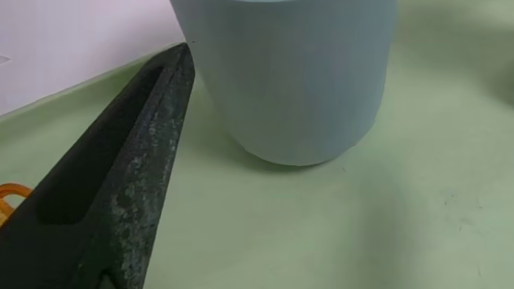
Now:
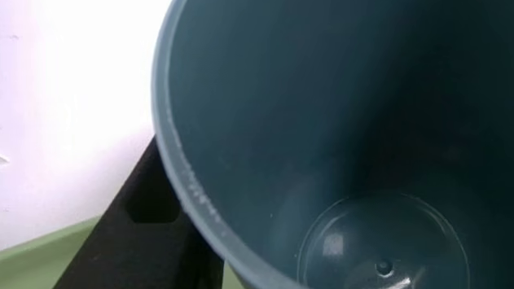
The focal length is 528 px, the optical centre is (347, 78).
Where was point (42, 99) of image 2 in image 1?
[31, 13]
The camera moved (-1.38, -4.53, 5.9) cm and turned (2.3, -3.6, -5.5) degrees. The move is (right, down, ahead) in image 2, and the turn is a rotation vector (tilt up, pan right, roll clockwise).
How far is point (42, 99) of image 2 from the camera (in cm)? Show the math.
Same point in image 1: (31, 13)
Lens distortion: small
Without the rotation = (31, 13) rotated by (-2.3, 3.6, 5.5) degrees = (82, 9)
Disparity in y = 9 - 99 = -90 px
Pixels from centre = 9 - 78 = -69 px
Depth = (focal length * move down - pixels from centre * move ahead) / disparity = (528 * (-4.53) - (-69) * 5.9) / (-90) = (-2391.84 - (-407.1)) / (-90) = -1984.74 / (-90) = 22.1 cm
